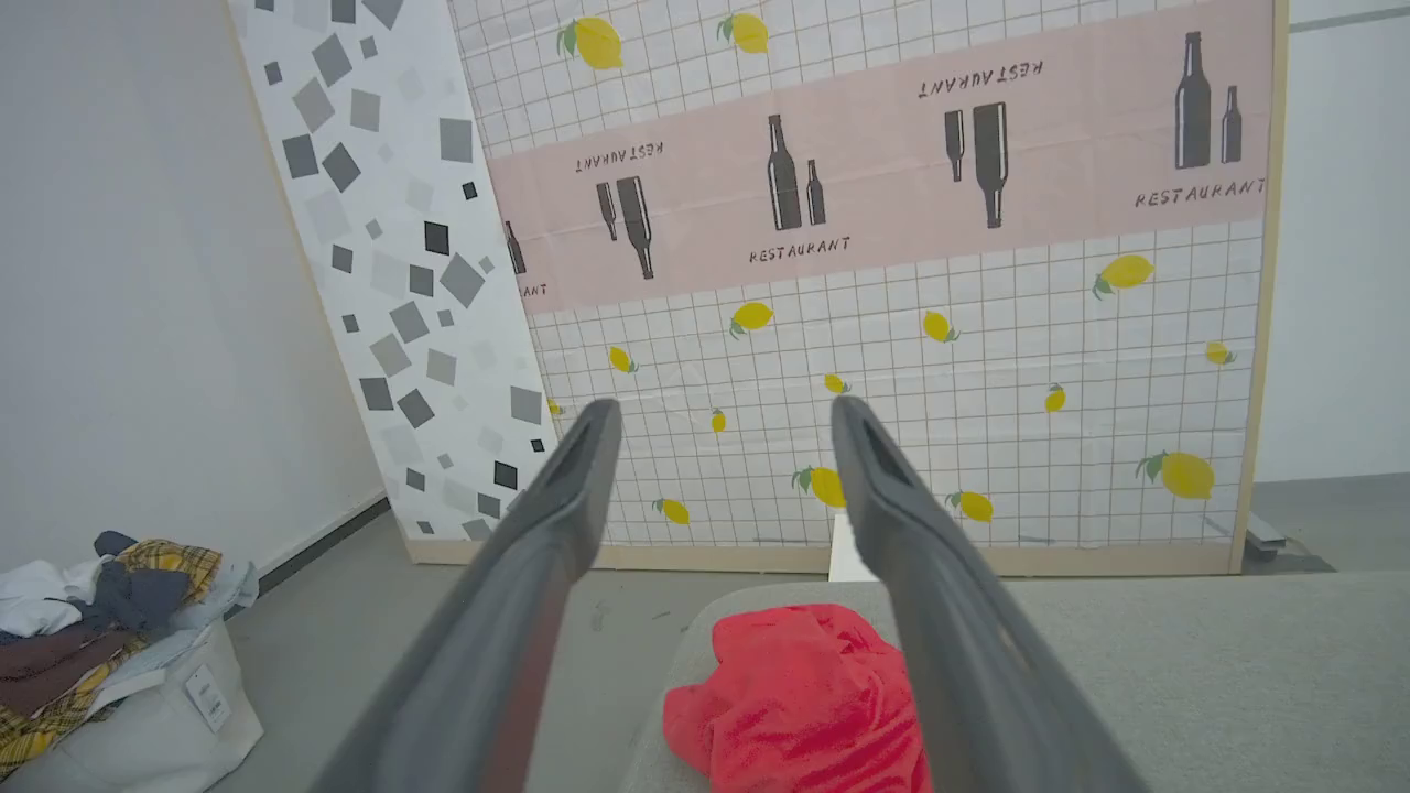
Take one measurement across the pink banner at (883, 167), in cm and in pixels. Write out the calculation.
Physical size ≈ 119.3 cm
Edges: (512, 229), (1270, 103)
Size in pixels = √((1270 − 512)² + (229 − 103)²) = 768 px
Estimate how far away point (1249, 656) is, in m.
0.366
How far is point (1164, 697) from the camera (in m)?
0.351
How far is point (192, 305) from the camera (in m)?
1.263
